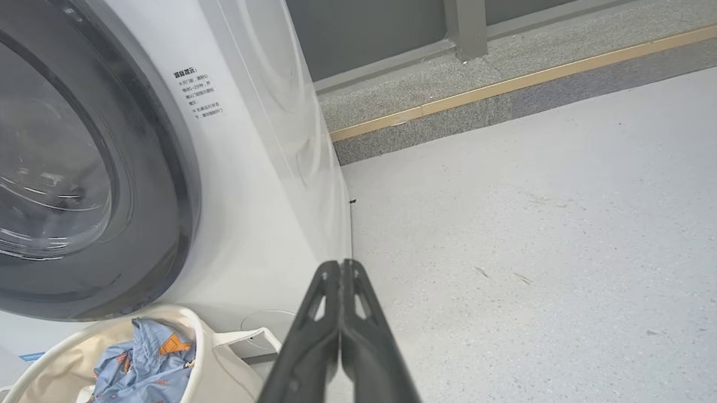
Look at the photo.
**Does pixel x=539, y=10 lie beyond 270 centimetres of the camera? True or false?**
false

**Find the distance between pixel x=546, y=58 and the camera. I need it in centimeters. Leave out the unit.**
106.5

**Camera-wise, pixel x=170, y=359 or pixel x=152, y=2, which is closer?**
pixel x=152, y=2

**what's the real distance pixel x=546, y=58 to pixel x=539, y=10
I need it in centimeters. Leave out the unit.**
28.0

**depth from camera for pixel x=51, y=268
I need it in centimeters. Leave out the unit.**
46.0

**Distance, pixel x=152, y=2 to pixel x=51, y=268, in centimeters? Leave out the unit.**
37.7

